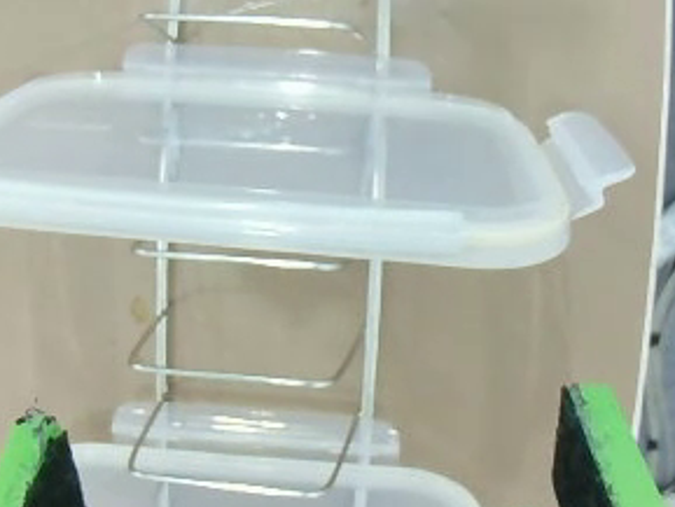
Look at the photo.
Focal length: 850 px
Query: How far is the point at (10, 272) from where the picture was taken in inches?
Result: Approx. 14.5 inches
Query: If you stretched a string from the point at (10, 272) straight to the point at (323, 419), how long would it be in inches?
Result: Approx. 6.2 inches
Query: Range to the point at (484, 216) in inches?
Result: Approx. 8.9 inches
Query: Compare the point at (323, 419) with the point at (96, 192): which one is closer to the camera?
Result: The point at (96, 192)
Query: Estimate depth: the point at (192, 342). (Unit: inches)
Result: Approx. 14.5 inches
Query: Estimate how far the point at (94, 365) lies from the point at (484, 216) in the physical scene. (Unit: inches)
Result: Approx. 8.6 inches
Query: Now find how far the point at (45, 290) is from the point at (192, 342). (Unit: inches)
Result: Approx. 2.8 inches
